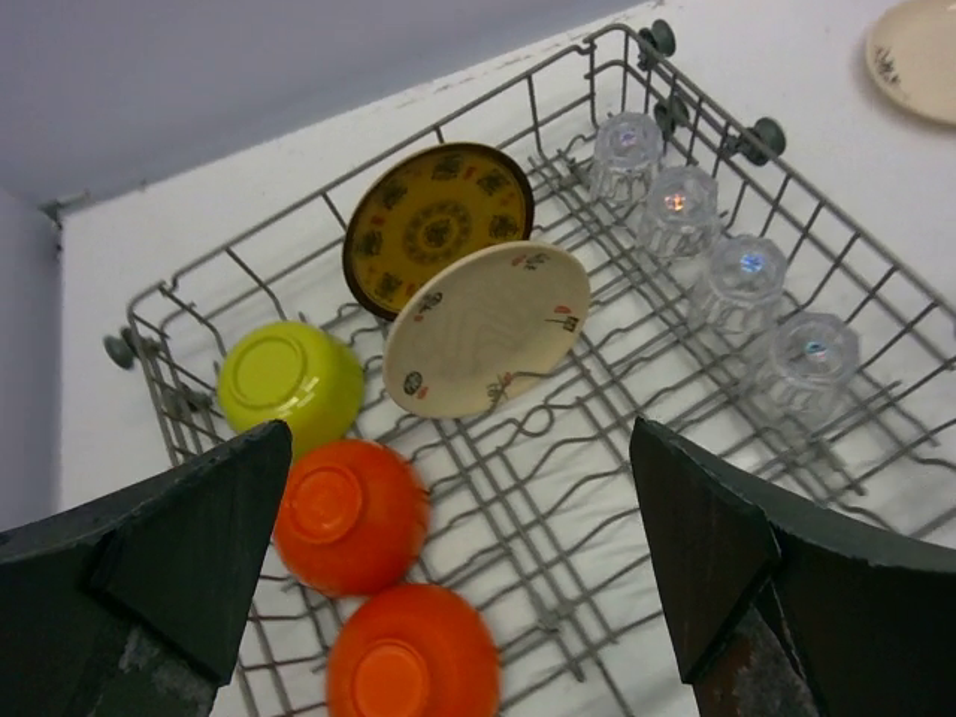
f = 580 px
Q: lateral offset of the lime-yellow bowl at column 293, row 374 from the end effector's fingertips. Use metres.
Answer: left 0.128
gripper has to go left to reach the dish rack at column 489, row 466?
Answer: no
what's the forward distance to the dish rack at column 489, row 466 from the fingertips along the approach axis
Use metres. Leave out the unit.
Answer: 0.146
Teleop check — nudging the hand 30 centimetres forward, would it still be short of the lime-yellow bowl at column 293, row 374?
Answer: no
